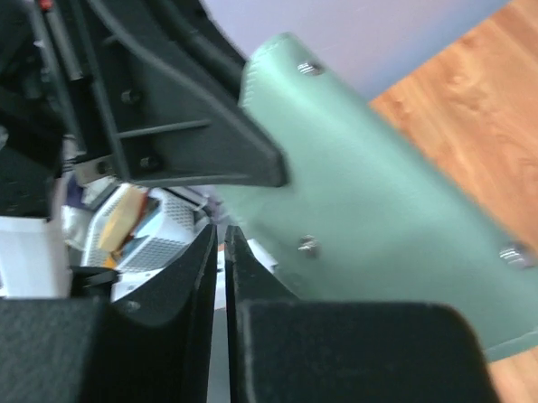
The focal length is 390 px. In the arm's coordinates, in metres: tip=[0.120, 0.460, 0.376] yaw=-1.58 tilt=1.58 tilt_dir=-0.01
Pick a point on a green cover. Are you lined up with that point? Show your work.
Green cover: at (410, 244)
Spot straight below the gripper: (508, 394)
Error right in the picture ≈ 0.063 m (measured parallel to the ground, though from here the point appears left of the landing spot)
Error up in the picture ≈ -0.028 m (measured parallel to the ground, though from here the point appears above the landing spot)
Picture right, in the arm's axes = (cos(yaw), sin(yaw)) = (cos(-1.58), sin(-1.58)) = (-0.009, -1.000)
Picture up, in the arm's axes = (-sin(yaw), cos(yaw)) = (1.000, -0.009)
Move = error right × picture right + error up × picture up = 0.063 × (-0.009, -1.000) + (-0.028) × (1.000, -0.009) = (-0.029, -0.063) m
New position = tip + move = (0.120, 0.460) + (-0.029, -0.063) = (0.091, 0.397) m
Distance to move = √((-0.029)² + (-0.063)²) = 0.069 m
Lined up (within 0.02 m)? 0.069 ≥ 0.02, so no
